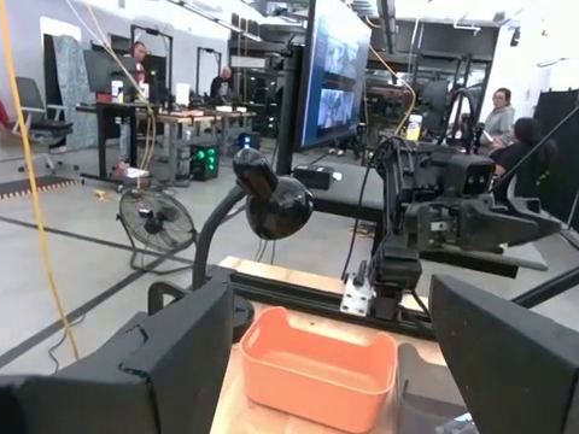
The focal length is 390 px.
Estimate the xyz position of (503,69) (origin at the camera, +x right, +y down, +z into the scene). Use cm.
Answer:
(309.5, -213.4, 560.1)

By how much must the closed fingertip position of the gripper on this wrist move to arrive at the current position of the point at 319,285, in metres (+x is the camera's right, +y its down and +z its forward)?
(0.054, 0.130, 0.751)

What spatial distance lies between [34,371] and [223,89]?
15.963ft

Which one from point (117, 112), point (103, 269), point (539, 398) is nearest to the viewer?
point (539, 398)

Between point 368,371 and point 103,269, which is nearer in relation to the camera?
point 368,371

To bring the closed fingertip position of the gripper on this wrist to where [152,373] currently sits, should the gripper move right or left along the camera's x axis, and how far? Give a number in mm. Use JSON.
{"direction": "left", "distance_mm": 32}

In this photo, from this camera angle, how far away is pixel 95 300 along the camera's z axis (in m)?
2.286

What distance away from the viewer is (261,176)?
63.3cm

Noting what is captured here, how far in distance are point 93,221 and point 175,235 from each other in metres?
1.247

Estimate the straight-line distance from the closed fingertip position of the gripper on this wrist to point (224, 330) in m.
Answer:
0.031

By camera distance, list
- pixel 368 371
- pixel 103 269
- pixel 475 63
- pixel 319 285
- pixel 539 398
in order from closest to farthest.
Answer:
pixel 539 398 → pixel 368 371 → pixel 319 285 → pixel 103 269 → pixel 475 63

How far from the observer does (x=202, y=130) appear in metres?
5.588

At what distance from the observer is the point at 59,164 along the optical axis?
5.153m

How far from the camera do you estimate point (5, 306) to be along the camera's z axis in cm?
213.6

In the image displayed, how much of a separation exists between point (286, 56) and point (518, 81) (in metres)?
5.732

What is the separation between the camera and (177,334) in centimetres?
7.1

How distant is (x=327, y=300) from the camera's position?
78.3cm

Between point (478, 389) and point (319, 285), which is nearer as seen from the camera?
point (478, 389)

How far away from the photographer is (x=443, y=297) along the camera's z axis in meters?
0.098

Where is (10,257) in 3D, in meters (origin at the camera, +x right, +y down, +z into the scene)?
(-1.929, 0.280, 2.684)

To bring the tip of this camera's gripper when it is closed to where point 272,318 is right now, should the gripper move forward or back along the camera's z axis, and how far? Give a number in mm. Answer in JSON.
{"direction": "forward", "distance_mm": 496}

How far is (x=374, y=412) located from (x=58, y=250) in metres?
3.031

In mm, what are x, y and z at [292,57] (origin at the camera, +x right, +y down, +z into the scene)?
(8, -450, 1104)

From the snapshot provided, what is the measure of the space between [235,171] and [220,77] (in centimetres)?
561.7

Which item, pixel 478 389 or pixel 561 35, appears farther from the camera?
pixel 561 35

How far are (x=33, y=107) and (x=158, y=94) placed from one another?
5.809 feet

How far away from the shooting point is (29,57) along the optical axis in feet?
17.592
